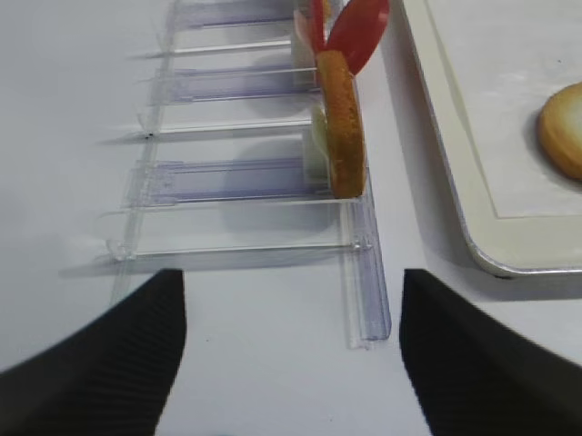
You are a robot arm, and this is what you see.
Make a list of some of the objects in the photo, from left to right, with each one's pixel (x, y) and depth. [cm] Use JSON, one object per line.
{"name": "round brown bread", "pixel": [346, 143], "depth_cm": 26.1}
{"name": "red plastic object", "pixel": [359, 27], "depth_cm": 36.0}
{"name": "beige tray", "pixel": [543, 244], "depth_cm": 30.1}
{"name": "round brown bread", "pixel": [559, 125], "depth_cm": 33.5}

